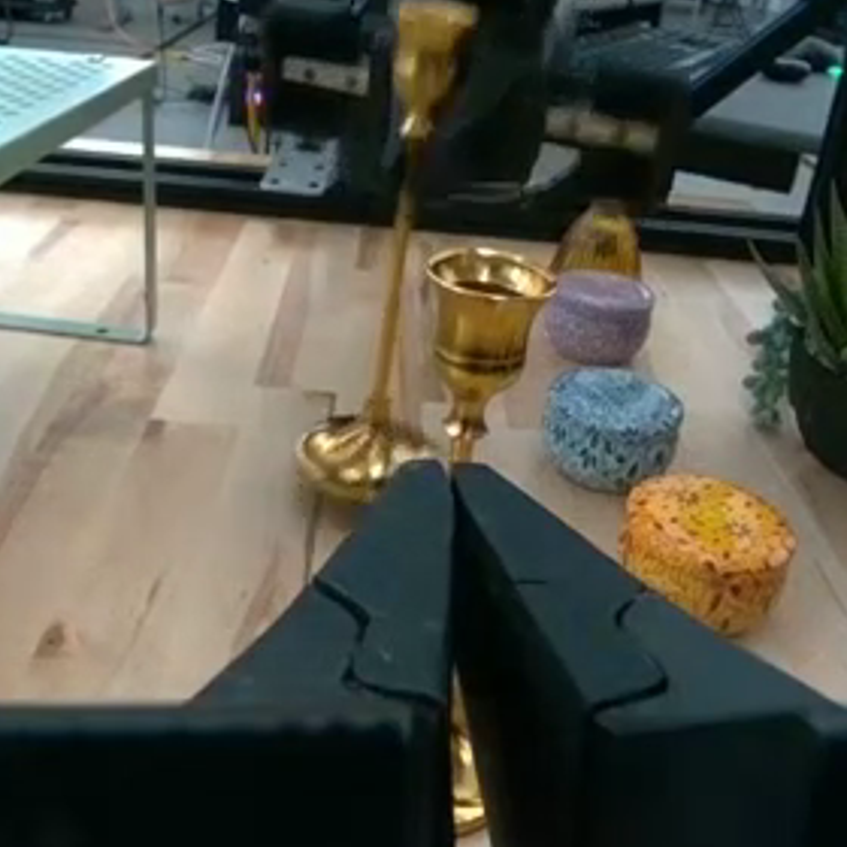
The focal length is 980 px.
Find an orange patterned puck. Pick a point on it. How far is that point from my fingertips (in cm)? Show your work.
Where the fingertips would meet: pixel (450, 502), depth: about 11.0 cm
Orange patterned puck: pixel (703, 536), depth: about 36.3 cm
Forward = object depth - fingertip depth = 36.3 - 11.0 = 25.3 cm
Right of the fingertips: about 11.8 cm
Down from the fingertips: about 5.7 cm
Straight-line distance = sqrt(forward^2 + right^2 + down^2) = sqrt(25.3^2 + 11.8^2 + 5.7^2) = 28.5 cm
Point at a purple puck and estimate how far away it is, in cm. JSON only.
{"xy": [603, 304], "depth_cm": 57.4}
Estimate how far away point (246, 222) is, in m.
0.727
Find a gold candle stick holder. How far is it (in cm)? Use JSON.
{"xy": [361, 446], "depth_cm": 43.7}
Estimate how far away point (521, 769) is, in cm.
7.4
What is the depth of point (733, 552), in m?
0.355
